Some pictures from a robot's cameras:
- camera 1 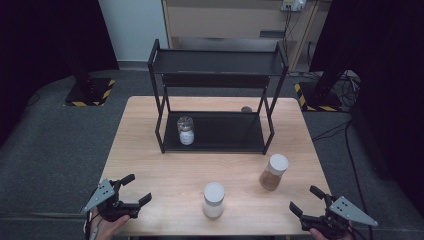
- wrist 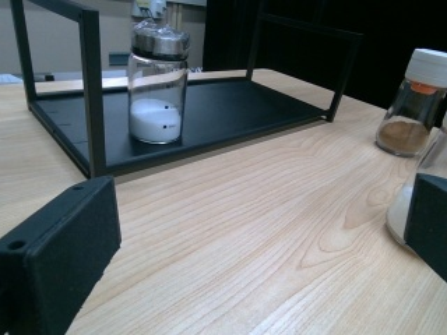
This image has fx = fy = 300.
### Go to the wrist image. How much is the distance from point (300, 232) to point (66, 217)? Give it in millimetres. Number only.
229

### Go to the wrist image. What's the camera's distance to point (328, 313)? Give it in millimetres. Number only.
199

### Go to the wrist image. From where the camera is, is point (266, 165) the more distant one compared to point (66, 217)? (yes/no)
yes

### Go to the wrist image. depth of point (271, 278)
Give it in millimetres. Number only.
217

